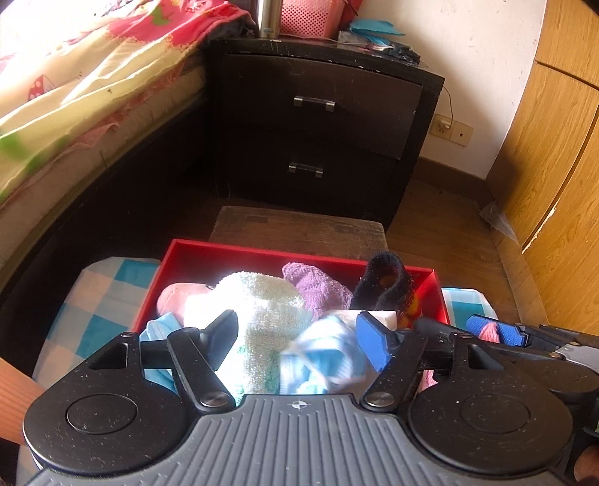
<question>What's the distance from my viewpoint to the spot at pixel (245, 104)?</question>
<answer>59.0 centimetres</answer>
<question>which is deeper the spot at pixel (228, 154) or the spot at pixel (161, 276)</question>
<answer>the spot at pixel (228, 154)</answer>
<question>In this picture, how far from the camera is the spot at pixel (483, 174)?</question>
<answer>94.2 centimetres</answer>
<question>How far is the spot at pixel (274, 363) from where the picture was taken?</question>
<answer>15.8 centimetres</answer>
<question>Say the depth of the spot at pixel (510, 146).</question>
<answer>75.7 centimetres</answer>
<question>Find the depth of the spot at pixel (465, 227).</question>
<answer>89.4 centimetres</answer>
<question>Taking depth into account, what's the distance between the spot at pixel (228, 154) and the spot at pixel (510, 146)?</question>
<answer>98.5 centimetres</answer>
